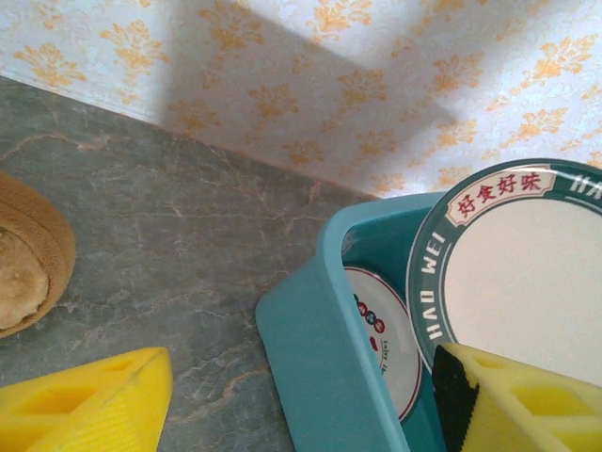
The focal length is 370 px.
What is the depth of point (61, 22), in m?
0.319
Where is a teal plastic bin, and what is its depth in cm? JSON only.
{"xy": [335, 399], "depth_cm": 28.4}
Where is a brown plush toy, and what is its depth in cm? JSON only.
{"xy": [36, 234], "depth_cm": 25.7}
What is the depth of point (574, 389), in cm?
6.7
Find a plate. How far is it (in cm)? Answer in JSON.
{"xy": [381, 308], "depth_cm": 43.5}
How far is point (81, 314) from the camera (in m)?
0.322
